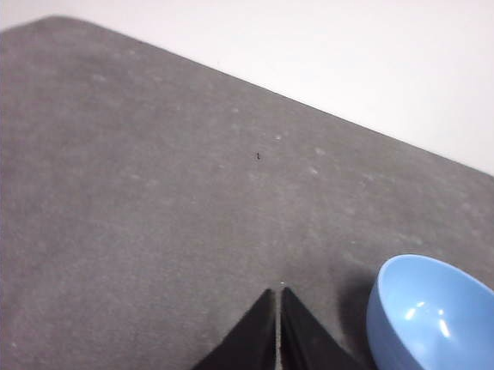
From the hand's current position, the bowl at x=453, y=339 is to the right.
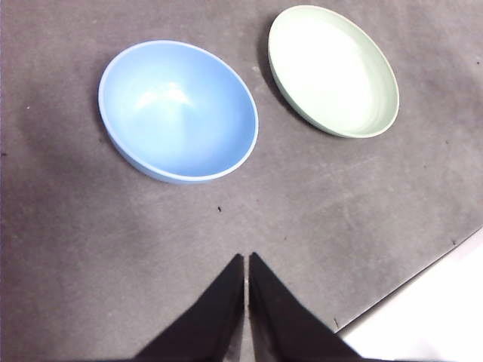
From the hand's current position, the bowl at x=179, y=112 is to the left.
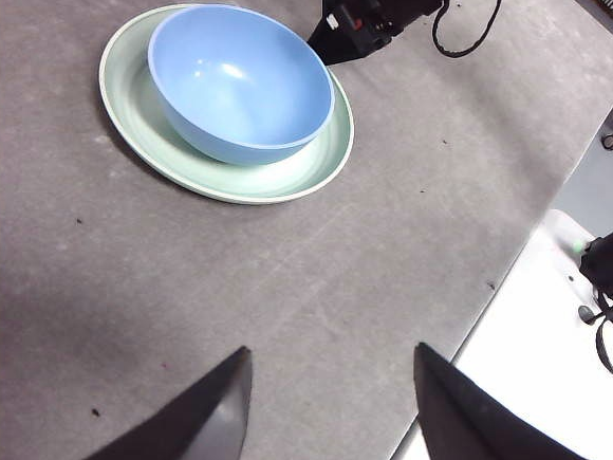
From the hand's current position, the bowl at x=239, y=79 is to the left.
